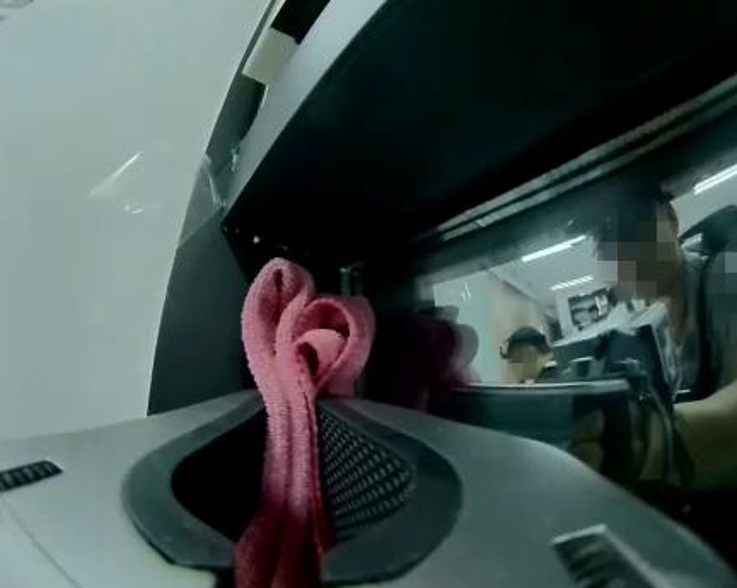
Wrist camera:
How far does the cloth at pixel (301,397) lie from the point of view of this shot?
(1) 38 millimetres
(2) 96 millimetres
(3) 60 millimetres
2
Depth to the point at (352,379), please.
(1) 51 millimetres
(2) 225 millimetres
(3) 107 millimetres
(4) 24 millimetres
3
how far away is the point at (383,75) from the camera in this shot
(1) 33 millimetres
(2) 54 millimetres
(3) 12 millimetres
(4) 20 millimetres
2
